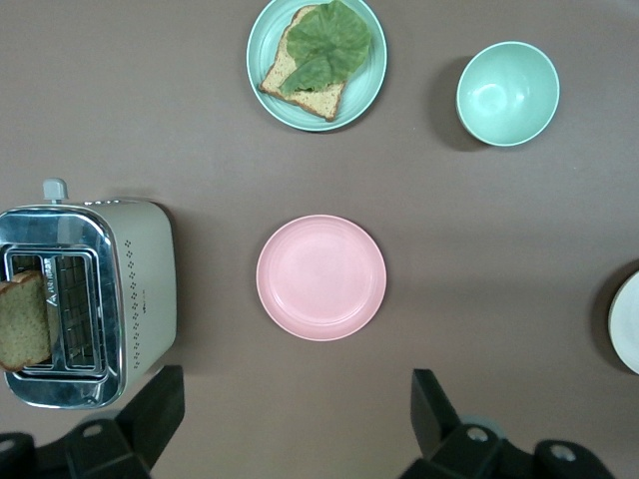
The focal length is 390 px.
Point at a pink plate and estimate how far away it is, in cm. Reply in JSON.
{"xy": [321, 277], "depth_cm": 61.5}
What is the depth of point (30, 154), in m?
0.604
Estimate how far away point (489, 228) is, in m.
0.593
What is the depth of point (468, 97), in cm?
54.8
